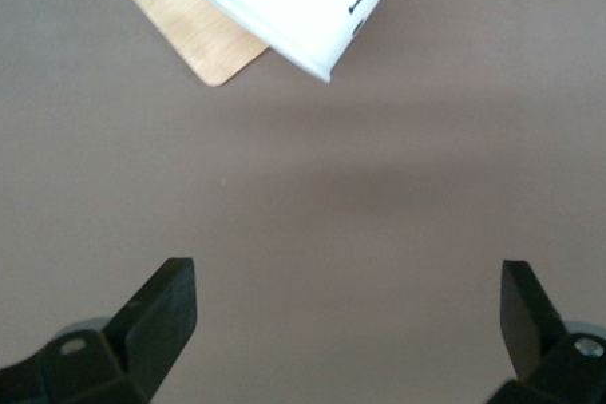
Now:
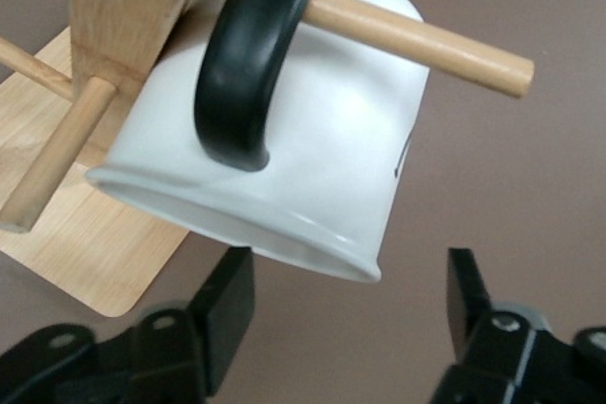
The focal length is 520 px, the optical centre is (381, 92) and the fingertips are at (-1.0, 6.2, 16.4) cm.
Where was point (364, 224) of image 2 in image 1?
[309, 39]
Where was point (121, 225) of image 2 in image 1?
[225, 23]
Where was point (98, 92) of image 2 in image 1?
out of view
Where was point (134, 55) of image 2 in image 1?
out of view
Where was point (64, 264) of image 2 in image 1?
[185, 37]
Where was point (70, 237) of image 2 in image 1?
[191, 20]
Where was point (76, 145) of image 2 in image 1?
out of view
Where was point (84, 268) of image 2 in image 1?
[197, 44]
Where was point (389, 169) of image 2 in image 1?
[342, 5]
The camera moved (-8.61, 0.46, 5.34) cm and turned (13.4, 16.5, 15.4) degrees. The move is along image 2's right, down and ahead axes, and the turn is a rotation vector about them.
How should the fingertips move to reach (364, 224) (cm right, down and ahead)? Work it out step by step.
Match in image 1: (309, 39)
Lens distortion: small
Without the rotation = (309, 39) rotated by (-13.4, -16.5, -15.4) degrees = (149, 206)
Disparity in x = 149 - 364 = -215 px
Pixels from centre = 149 - 381 = -232 px
Depth = (focal length × move right - pixels from centre × move ahead) / disparity = (520 × (-8.61) - (-232) × 5.34) / (-215) = (-4477.2 - (-1238.88)) / (-215) = -3238.32 / (-215) = 15.1 cm
Right of the camera = (x - centre x) × depth / focal length = (364 - 381) × 15.1 / 520 = -0.5 cm
Down from the camera = (y - centre y) × depth / focal length = (224 - 92) × 15.1 / 520 = 3.8 cm
From the fingertips = (right, down, depth) - fingertips = (-0.5, 3.8, 15.1) - (-1.0, 6.2, 16.4) = (0.5, -2.4, -1.3) cm
Between the fingers? no
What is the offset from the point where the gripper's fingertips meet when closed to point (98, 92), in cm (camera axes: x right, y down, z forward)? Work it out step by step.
Match in image 1: out of view, so can't triangulate
Depth ≈ 17.5 cm
Right of the camera = (x - centre x) × depth / focal length = (98 - 381) × 17.5 / 520 = -9.5 cm
Down from the camera = (y - centre y) × depth / focal length = (92 - 92) × 17.5 / 520 = 0.0 cm
From the fingertips = (right, down, depth) - fingertips = (-9.5, 0.0, 17.5) - (-1.0, 6.2, 16.4) = (-8.5, -6.2, 1.1) cm
Between the fingers? no
